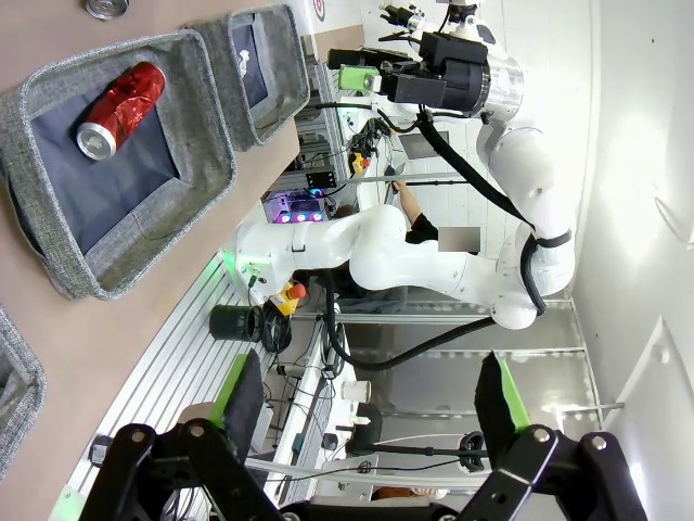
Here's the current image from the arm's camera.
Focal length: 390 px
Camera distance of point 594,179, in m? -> 2.970
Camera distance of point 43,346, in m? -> 0.300
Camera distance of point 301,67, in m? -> 0.750
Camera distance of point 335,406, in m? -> 1.315
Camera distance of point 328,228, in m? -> 0.890
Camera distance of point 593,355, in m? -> 3.010
